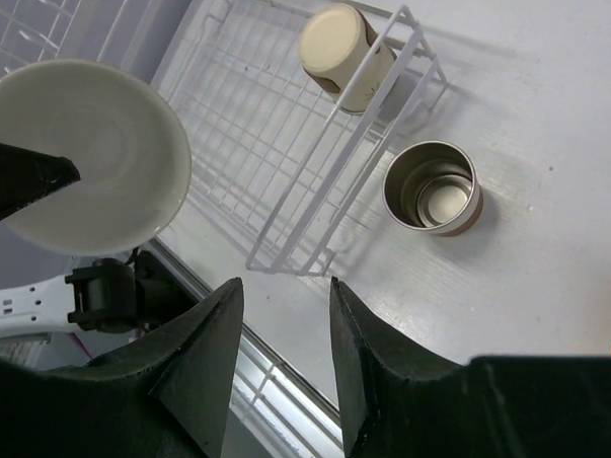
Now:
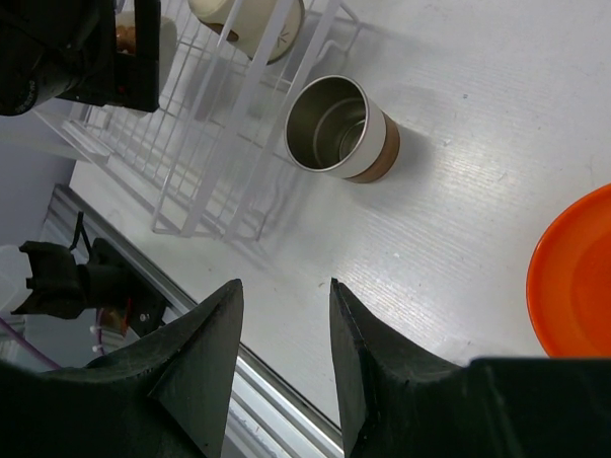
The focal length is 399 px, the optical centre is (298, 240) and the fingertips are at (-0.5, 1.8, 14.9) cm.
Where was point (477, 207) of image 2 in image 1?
[557, 273]
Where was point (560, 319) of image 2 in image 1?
out of view
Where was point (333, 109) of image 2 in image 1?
[423, 166]
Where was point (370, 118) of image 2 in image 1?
[475, 187]
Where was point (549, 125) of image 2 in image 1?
out of view
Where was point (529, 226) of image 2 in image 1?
[608, 298]
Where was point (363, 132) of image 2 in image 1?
[469, 200]
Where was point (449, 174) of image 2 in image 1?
[529, 239]
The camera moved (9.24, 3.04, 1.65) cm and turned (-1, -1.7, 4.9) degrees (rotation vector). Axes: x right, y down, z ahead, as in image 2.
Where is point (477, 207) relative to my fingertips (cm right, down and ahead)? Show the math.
In image 1: (557, 273)
Lens distortion: small
Without the rotation = (557, 273) rotated by (1, 1.7, -4.9) degrees = (576, 243)
Disparity in x = 576 − 477 = 99 px
Pixels from centre = 576 − 298 = 278 px
Depth = (focal length × move right − pixels from centre × move ahead) ÷ disparity = (399 × 9.24 − 278 × 1.65) ÷ 99 = (3686.76 − 458.7) ÷ 99 = 3228.06 ÷ 99 = 32.6 cm
Right of the camera = (x − centre x) × depth ÷ focal length = (477 − 298) × 32.6 ÷ 399 = 14.6 cm
Down from the camera = (y − centre y) × depth ÷ focal length = (207 − 240) × 32.6 ÷ 399 = -2.7 cm
From the fingertips = (right, down, depth) − fingertips = (14.6, -2.7, 32.6) − (-0.5, 1.8, 14.9) = (15.1, -4.5, 17.7) cm
If I closed now, would that point be between the fingertips? no
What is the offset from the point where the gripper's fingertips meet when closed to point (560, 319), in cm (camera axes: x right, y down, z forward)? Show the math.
In image 1: out of view, so can't triangulate
Depth ≈ 26.8 cm
Right of the camera ≈ 17.8 cm
Down from the camera ≈ 5.4 cm
From the fingertips = (right, down, depth) − fingertips = (17.8, 5.4, 26.8) − (-0.5, 1.8, 14.9) = (18.3, 3.6, 11.9) cm
If I closed now, would that point be between the fingertips? no
